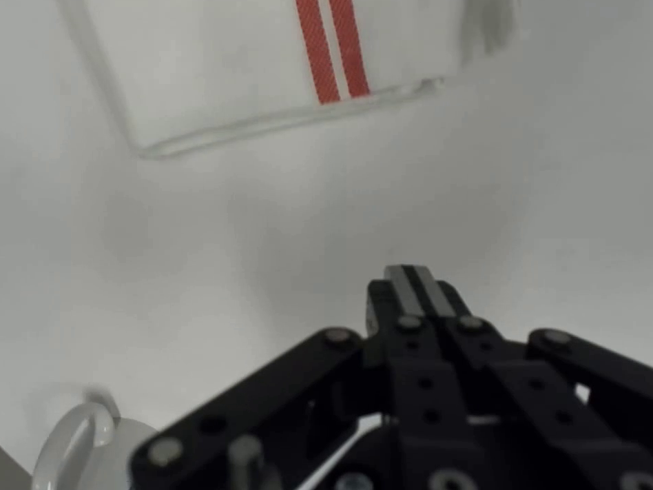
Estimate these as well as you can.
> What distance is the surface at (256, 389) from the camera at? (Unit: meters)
Around 0.102 meters
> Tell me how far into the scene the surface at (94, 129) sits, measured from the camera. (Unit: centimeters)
Around 27.7 centimeters
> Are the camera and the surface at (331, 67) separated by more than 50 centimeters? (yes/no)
No
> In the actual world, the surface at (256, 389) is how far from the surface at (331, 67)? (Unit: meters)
Around 0.184 meters
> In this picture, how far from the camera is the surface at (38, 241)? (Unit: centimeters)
Around 31.6 centimeters
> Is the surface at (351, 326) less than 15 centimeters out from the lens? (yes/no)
No
